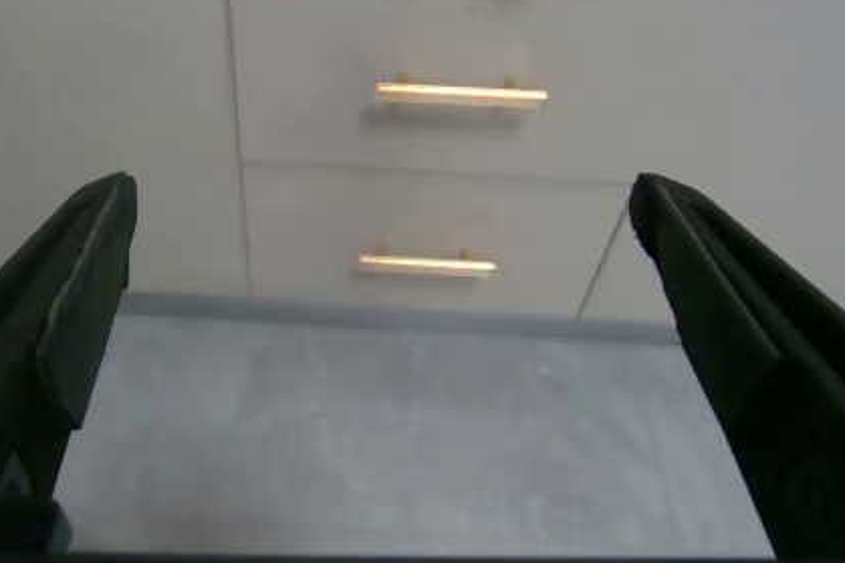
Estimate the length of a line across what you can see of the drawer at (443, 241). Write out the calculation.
True span: about 39.7 cm
Edges: (249, 230), (601, 251)
Span in pixels = sqrt((601 - 249)^2 + (251 - 230)^2) = 353 px
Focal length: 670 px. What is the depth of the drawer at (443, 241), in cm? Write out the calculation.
Depth = focal length * true span / span in pixels = 670 * 39.7 / 353 = 75.4 cm
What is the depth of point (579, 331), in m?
0.877
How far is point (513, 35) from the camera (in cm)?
56.6
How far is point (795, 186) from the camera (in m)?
0.676
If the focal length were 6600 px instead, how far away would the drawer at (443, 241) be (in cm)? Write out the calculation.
Depth = focal length * true span / span in pixels = 6600 * 39.7 / 353 = 742.3 cm
